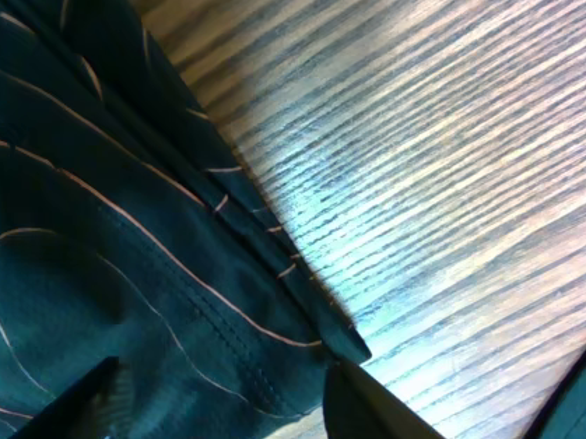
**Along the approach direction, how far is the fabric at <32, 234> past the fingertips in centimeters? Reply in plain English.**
The fabric at <32, 234> lies ahead of the gripper tips, along the gripper axis, by 1.2 cm.

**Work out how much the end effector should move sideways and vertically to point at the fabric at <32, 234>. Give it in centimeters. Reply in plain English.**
The gripper is lined up with the fabric at <32, 234> once it moves 4.0 cm to the left and 2.9 cm up.

